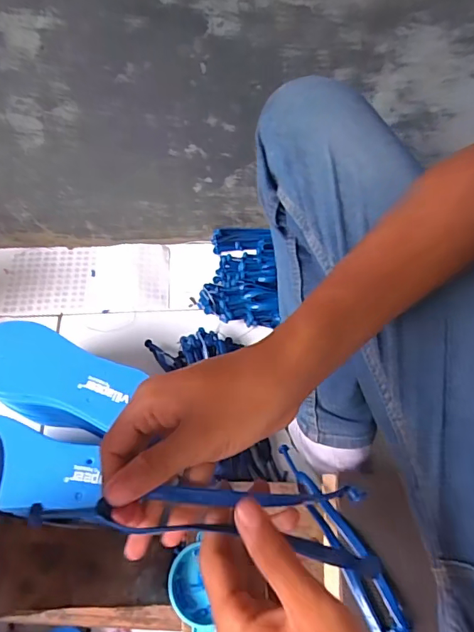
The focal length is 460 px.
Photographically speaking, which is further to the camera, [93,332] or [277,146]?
[93,332]

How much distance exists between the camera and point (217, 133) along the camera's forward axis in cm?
59.8

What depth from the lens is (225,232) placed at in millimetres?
755

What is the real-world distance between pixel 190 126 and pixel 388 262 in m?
0.384

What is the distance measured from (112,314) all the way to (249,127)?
0.351 m

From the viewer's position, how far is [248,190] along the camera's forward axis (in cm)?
69.2

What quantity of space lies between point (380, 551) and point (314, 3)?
1.827ft

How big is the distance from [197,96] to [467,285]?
0.375 metres

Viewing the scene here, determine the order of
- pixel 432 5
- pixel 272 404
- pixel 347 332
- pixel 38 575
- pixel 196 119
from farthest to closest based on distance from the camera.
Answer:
pixel 196 119 > pixel 432 5 > pixel 38 575 > pixel 347 332 > pixel 272 404

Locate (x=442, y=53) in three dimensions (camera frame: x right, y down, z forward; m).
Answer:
(0.230, -0.299, 0.524)

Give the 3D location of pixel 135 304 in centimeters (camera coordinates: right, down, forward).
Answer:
(-16.7, -2.2, 72.6)

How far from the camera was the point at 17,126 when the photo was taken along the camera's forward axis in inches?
22.30

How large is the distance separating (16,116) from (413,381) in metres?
0.551

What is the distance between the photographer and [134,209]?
0.711 m

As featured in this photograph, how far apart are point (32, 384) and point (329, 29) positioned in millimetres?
518

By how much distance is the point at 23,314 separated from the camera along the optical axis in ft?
2.325

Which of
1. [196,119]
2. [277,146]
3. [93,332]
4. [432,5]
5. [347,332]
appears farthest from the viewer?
[93,332]

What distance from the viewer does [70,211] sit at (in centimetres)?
70.6

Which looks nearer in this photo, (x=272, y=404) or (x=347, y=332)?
(x=272, y=404)

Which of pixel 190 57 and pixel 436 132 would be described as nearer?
pixel 190 57

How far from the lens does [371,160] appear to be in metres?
0.387

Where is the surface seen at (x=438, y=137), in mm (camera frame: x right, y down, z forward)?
(267, -242, 626)

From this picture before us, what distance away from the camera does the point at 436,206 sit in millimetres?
326
